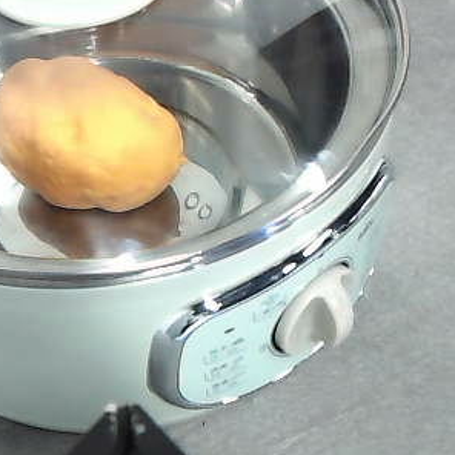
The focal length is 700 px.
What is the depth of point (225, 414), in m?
0.33
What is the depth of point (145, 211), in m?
0.37
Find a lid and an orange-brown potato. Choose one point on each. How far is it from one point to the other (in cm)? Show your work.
Lid: pixel (272, 42), depth ≈ 31.7 cm
Orange-brown potato: pixel (77, 132), depth ≈ 30.7 cm
Offset across the image ≈ 9.8 cm
Depth offset = 31.7 - 30.7 = 1.0 cm
Distance = sqrt(offset across the image^2 + depth offset^2) = sqrt(9.8^2 + 1.0^2) = 9.9 cm
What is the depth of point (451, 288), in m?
0.36
